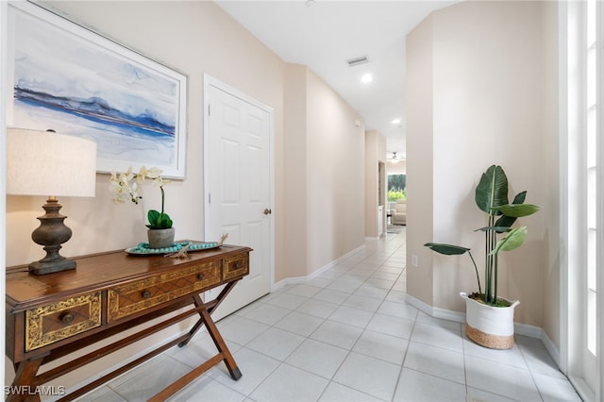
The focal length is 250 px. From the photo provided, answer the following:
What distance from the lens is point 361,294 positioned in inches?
116

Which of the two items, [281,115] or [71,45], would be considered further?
[281,115]

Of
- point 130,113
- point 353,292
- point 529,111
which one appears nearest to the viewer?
point 130,113

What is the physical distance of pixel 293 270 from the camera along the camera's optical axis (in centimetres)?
333

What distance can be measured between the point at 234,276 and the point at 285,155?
205 centimetres

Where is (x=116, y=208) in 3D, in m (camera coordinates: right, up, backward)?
(-1.23, -0.05, -1.64)

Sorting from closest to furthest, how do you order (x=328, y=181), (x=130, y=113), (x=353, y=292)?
(x=130, y=113), (x=353, y=292), (x=328, y=181)

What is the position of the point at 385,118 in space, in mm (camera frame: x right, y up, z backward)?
(1908, 1886, -5648)

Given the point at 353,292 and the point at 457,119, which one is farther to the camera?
the point at 353,292

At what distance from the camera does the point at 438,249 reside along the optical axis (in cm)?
207

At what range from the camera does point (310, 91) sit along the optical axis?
136 inches

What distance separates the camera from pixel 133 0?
1694mm

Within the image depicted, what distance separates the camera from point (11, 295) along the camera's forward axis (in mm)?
845

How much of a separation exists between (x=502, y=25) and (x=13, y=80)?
339 centimetres

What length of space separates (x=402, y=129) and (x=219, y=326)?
20.6ft

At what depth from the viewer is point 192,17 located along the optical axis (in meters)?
2.08

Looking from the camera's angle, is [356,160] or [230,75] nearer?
[230,75]

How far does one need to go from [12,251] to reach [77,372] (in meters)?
0.80

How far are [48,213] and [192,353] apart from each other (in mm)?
1342

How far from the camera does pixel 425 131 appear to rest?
2.46 meters

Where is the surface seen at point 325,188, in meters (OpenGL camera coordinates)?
(0.36, 0.20, -3.89)

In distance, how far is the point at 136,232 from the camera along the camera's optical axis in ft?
5.75

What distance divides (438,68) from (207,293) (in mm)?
3016
